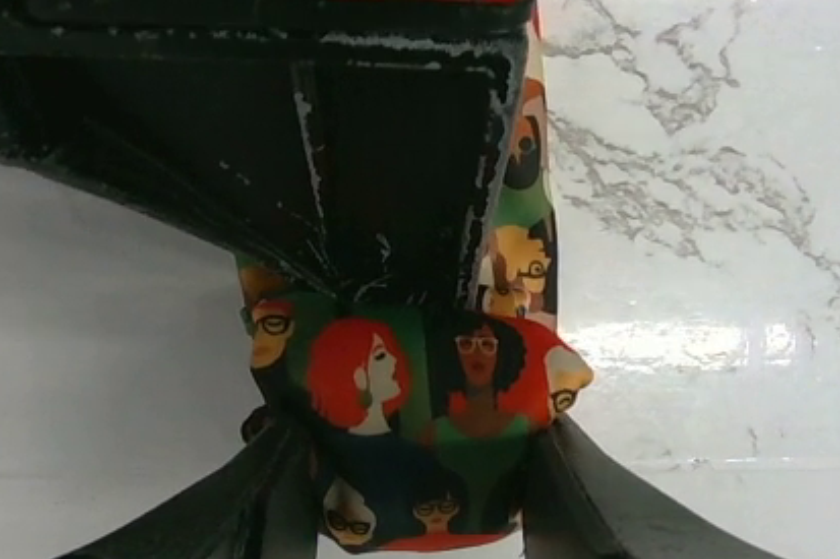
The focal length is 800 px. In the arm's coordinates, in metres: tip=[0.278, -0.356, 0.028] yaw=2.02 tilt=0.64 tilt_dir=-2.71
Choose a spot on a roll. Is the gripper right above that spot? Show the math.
Roll: pixel (407, 399)
Going straight down, the gripper lands at: (420, 410)
Offset right in the picture ≈ -0.001 m
Offset up in the picture ≈ 0.012 m
Picture right, in the arm's axes = (cos(yaw), sin(yaw)) = (cos(2.02), sin(2.02)) = (-0.434, 0.901)
Picture up, in the arm's axes = (-sin(yaw), cos(yaw)) = (-0.901, -0.434)
Move = offset right × picture right + offset up × picture up = -0.001 × (-0.434, 0.901) + 0.012 × (-0.901, -0.434) = (-0.010, -0.006) m
Goal = tip + move = (0.278, -0.356) + (-0.010, -0.006) = (0.268, -0.362) m
Length of the move = √((-0.010)² + (-0.006)²) = 0.012 m
Lined up (within 0.02 m)? 0.012 < 0.02, so yes
